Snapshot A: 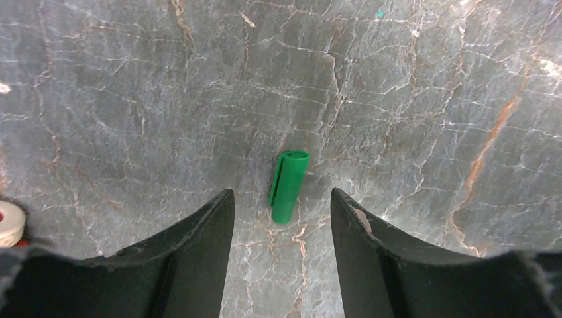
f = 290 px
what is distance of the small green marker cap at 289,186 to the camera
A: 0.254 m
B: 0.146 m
B
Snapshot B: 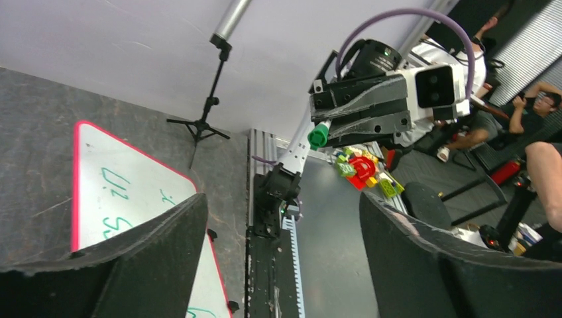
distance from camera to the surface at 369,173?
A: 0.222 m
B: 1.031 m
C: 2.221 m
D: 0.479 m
B
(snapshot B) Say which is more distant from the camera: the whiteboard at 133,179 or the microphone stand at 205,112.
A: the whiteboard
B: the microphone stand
B
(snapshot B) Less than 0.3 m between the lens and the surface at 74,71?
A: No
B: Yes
A
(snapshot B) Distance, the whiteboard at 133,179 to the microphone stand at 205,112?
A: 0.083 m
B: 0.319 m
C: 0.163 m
B
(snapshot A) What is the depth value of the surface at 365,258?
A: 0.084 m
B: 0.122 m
A
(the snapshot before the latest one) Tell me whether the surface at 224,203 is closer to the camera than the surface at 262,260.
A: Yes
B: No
A
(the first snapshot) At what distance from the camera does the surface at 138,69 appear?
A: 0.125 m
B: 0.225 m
A
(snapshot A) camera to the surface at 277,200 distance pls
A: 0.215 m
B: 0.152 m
B
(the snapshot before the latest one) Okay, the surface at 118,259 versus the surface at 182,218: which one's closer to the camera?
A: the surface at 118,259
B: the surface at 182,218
A
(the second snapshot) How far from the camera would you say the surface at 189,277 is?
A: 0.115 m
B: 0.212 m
A
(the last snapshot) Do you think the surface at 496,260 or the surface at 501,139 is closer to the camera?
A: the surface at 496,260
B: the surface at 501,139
A
